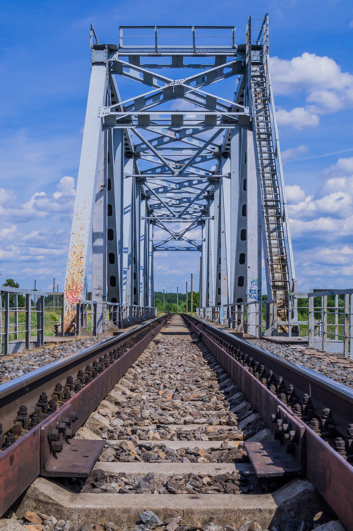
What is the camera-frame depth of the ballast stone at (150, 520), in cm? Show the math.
Edges: (142, 513), (156, 527)
True span across the view ≈ 8.0 cm
Span in pixels = √((156 - 142)² + (527 - 513)²) = 20 px
Focal length ≈ 540 px
Depth = focal length × true span / span in pixels = 540 × 8.0 / 20 = 216.0 cm
